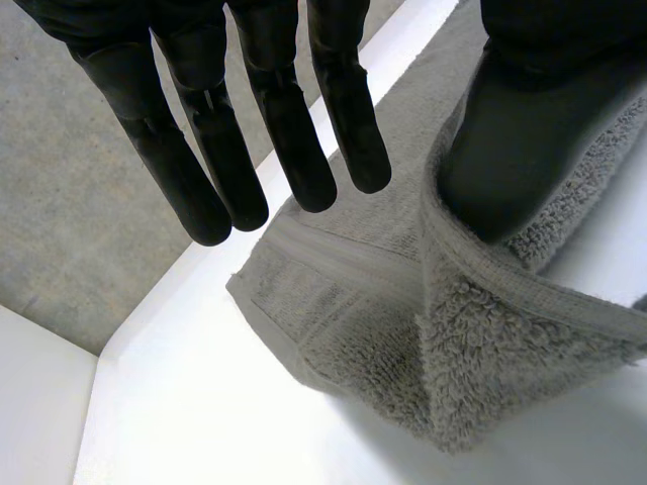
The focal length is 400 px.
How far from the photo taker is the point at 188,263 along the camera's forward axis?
2.148 feet

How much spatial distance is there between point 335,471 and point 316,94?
71.1 centimetres

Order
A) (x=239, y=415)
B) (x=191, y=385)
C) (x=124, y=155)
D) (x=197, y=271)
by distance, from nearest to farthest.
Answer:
(x=239, y=415) → (x=191, y=385) → (x=197, y=271) → (x=124, y=155)

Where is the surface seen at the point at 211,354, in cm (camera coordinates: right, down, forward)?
(-10.8, 10.4, 37.8)

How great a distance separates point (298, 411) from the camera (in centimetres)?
25.7

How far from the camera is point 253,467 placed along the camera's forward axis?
0.25 metres

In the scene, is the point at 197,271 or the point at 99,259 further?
the point at 99,259

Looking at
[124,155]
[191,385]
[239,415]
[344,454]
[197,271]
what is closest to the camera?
[344,454]

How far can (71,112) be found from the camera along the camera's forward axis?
626 millimetres

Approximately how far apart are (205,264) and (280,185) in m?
0.16

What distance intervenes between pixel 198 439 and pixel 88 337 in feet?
1.66

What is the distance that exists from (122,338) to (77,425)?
15.3cm

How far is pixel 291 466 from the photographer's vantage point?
23.2 cm

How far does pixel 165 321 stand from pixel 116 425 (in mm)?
136

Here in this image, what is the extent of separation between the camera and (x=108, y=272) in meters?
0.69

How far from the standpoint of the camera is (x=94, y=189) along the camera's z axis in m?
0.66

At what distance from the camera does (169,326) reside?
505 millimetres

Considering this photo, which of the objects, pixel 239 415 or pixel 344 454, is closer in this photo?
pixel 344 454

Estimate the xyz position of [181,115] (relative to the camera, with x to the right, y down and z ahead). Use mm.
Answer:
(-250, -228, 691)

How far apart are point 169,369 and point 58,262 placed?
15.10 inches

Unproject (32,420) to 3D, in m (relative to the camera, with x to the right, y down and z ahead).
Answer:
(-0.344, 0.207, 0.464)

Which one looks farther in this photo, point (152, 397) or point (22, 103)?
point (22, 103)

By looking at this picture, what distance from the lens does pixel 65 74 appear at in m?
0.61
